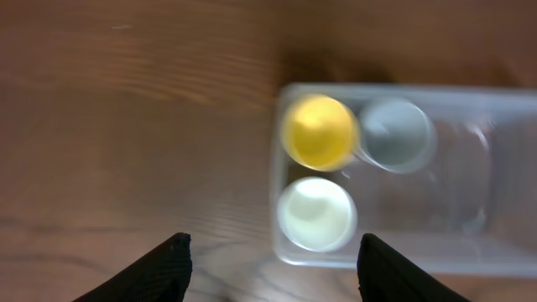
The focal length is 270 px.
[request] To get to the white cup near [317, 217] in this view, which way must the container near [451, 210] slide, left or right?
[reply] left
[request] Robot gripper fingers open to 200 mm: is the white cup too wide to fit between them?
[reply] no
